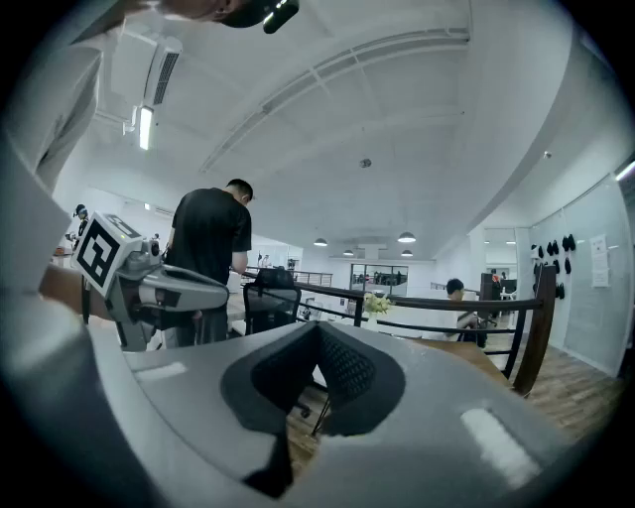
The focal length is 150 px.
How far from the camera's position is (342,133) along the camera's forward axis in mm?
2246

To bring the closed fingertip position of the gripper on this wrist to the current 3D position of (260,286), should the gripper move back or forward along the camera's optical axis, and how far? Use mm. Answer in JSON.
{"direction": "forward", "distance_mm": 1127}

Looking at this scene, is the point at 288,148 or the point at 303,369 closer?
the point at 303,369

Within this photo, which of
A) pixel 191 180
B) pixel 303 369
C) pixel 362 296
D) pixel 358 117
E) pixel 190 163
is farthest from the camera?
pixel 191 180

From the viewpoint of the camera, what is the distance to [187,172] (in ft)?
10.018

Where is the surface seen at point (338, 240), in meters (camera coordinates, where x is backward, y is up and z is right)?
(-6.212, 0.394, 0.867)

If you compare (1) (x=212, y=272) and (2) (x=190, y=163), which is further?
(2) (x=190, y=163)

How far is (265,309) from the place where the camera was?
3.944 feet

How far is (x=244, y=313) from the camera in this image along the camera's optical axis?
1.137 m

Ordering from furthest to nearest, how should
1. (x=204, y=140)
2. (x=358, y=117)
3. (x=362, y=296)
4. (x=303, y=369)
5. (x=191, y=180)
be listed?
(x=191, y=180) > (x=204, y=140) > (x=358, y=117) > (x=362, y=296) > (x=303, y=369)

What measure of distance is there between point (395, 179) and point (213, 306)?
384.7 cm

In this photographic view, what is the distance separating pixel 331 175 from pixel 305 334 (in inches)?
145.86

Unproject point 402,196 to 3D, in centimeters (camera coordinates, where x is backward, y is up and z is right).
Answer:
(-351.4, 139.6, 221.2)

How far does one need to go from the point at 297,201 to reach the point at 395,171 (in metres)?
2.834

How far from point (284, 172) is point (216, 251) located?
10.631ft

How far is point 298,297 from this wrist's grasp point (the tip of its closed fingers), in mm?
1332

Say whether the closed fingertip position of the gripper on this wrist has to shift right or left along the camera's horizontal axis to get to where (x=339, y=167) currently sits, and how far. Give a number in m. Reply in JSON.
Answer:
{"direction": "right", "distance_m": 0.484}

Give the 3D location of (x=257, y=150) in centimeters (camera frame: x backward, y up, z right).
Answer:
(-272.3, 212.9, -129.4)

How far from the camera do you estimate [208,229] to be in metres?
0.710

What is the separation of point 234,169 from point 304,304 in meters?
3.727

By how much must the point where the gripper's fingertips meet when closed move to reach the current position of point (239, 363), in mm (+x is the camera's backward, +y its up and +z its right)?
(59, 7, -25)

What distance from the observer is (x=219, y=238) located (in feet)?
2.484

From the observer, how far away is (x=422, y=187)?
3.025 m

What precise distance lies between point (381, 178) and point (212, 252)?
3.547 metres

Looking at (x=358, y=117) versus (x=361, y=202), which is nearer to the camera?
(x=358, y=117)

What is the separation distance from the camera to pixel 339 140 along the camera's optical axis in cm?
239.3

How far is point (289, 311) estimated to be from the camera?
50.86 inches
